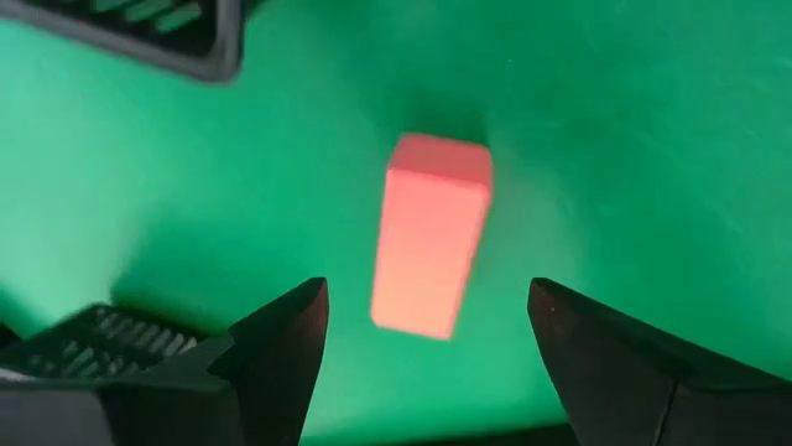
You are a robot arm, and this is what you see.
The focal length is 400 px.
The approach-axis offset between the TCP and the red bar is 20 millimetres.
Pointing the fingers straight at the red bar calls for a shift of 0 millimetres left and 10 millimetres up.
